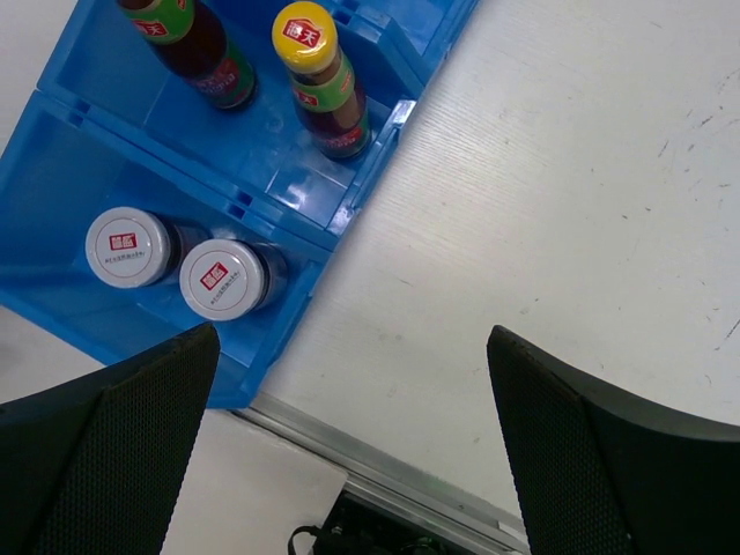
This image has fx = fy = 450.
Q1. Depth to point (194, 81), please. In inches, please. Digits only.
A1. 14

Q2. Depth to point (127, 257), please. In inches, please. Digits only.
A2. 13

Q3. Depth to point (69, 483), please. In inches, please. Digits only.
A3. 3

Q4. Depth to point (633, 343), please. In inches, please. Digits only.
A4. 16

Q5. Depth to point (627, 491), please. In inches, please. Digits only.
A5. 3

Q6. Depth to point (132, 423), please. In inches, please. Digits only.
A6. 4

